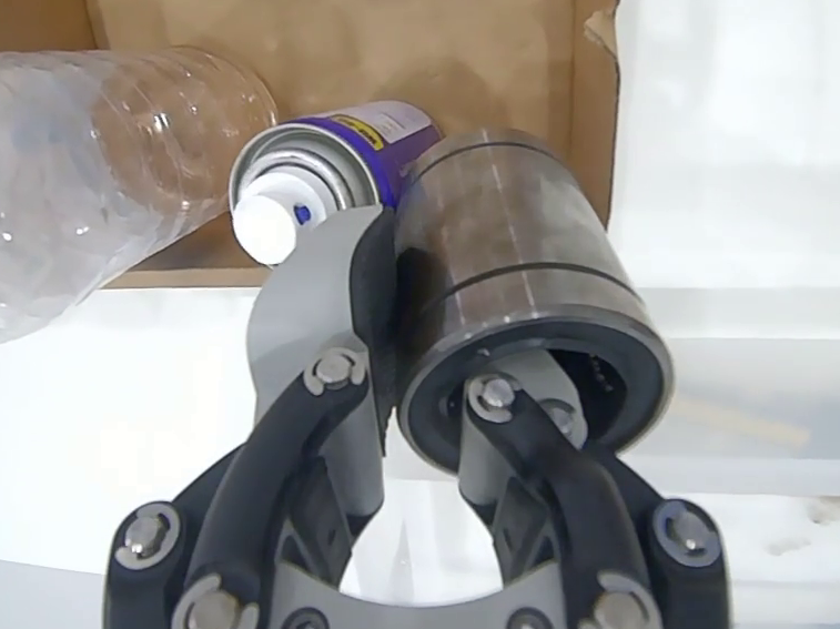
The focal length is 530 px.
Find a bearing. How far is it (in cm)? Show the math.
Position in the image: (529, 249)
Edge pixels: (393, 312), (629, 282)
Size in the image = √((629 - 393)² + (312 - 282)²) = 238 px
Real size ≈ 5.3 cm
Distance from the camera = focal length × real size / size in the image = 530 × 5.3 / 238 = 11.8 cm
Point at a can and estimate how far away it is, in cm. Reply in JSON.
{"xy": [343, 159], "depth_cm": 14.3}
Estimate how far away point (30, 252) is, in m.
0.118
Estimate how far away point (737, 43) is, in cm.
19.9
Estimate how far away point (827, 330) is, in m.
0.239
